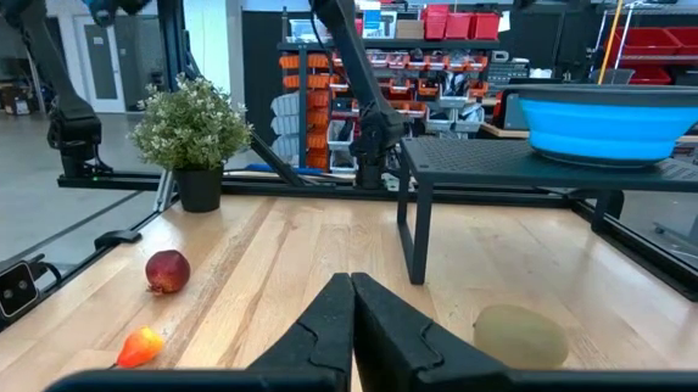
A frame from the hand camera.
[request] Would the fruit near (168,269) make it through a 7cm-wide passage?
A: No
B: Yes
[reply] B
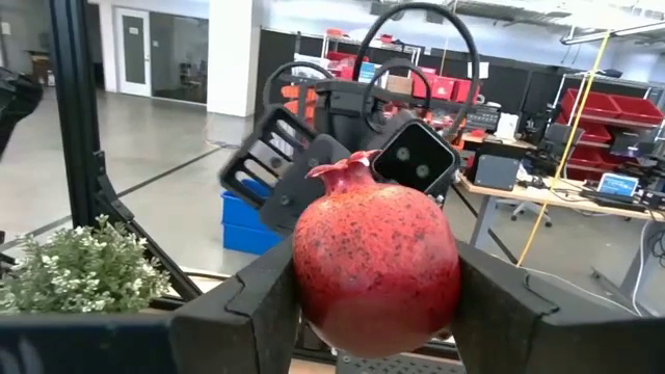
[request] Would the dark red pomegranate near (375,250) make it through a 2cm-wide passage?
A: Yes
B: No
[reply] B
